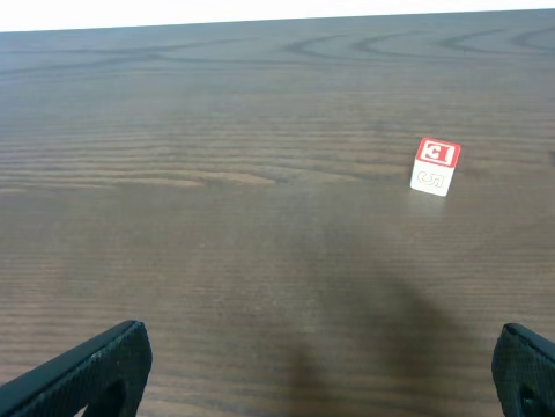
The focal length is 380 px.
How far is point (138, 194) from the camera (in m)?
0.312
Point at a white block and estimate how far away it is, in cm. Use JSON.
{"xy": [437, 155], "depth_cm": 28.6}
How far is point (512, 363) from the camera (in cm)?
8.7
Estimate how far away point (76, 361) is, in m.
0.070
